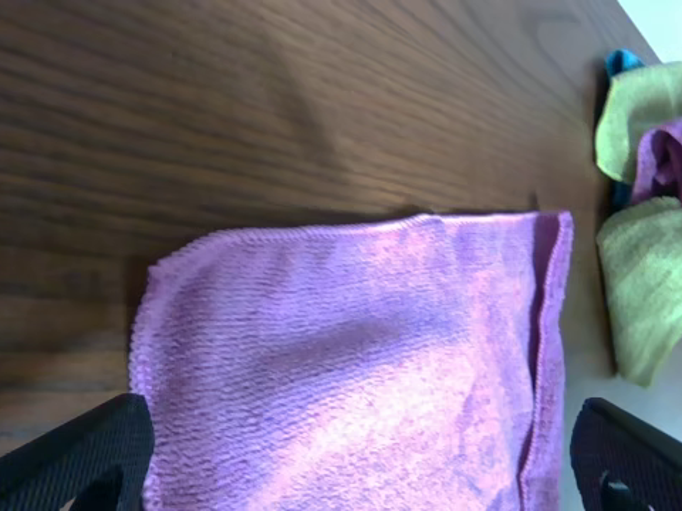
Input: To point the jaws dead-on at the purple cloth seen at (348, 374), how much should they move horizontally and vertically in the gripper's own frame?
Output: The sideways and vertical offset from the gripper's axis to the purple cloth seen at (348, 374) is 0.2 cm to the left and 3.9 cm down.
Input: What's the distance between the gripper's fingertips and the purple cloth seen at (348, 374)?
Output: The fingertips are 7.2 cm from the purple cloth seen at (348, 374).
